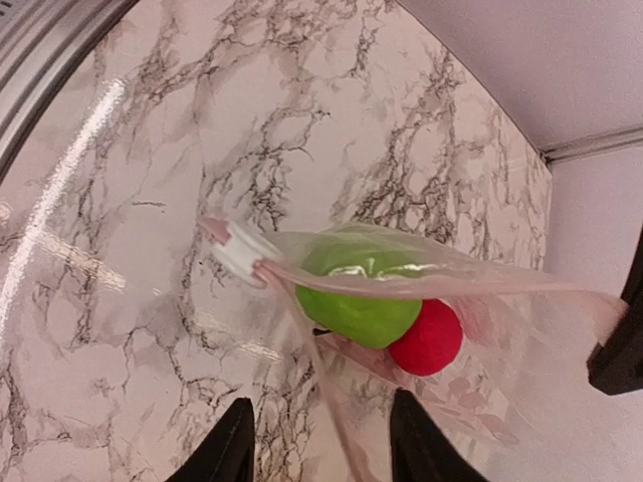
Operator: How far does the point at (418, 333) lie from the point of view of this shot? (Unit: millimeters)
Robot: The depth is 282 mm.
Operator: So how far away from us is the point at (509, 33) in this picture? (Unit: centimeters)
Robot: 44 cm, roughly.
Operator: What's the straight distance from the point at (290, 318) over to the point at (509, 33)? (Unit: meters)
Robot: About 0.56 m.
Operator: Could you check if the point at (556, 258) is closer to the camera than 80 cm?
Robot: Yes.
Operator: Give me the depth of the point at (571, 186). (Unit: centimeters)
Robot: It's about 56 cm away.
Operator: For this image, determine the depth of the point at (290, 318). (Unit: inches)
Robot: 12 in from the camera.
